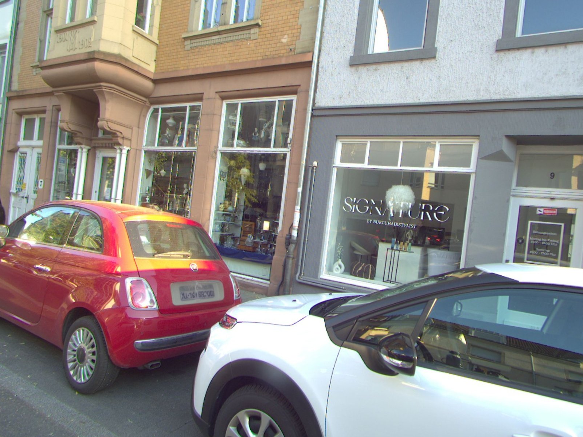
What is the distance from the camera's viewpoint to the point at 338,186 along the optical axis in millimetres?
6941

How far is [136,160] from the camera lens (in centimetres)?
929

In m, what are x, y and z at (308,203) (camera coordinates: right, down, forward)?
(0.33, -0.28, 6.71)

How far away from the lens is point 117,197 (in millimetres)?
9059

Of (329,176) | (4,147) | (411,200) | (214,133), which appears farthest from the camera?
(4,147)

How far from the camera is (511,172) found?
206 inches

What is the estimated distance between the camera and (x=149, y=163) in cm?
964

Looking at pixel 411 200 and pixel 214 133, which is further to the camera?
pixel 214 133

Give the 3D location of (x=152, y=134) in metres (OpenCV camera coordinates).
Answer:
(-3.62, -2.12, 9.62)

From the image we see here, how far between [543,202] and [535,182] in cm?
32

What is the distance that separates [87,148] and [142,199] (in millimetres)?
2128

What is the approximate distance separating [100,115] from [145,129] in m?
1.58

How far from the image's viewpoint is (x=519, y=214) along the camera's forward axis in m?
5.51

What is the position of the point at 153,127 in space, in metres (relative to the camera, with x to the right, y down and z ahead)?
(-3.60, -2.31, 9.65)

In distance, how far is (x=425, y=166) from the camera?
5798 millimetres

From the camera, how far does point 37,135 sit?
12.3 m

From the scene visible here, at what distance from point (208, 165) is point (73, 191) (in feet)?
14.7

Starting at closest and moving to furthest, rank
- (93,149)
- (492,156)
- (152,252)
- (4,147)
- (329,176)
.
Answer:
1. (152,252)
2. (492,156)
3. (329,176)
4. (93,149)
5. (4,147)

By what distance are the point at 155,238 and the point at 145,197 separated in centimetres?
683

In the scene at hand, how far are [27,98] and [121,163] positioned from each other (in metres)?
5.96

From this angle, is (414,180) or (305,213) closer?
(305,213)

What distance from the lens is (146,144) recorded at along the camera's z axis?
9.51 m

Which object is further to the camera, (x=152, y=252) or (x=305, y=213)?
(x=305, y=213)
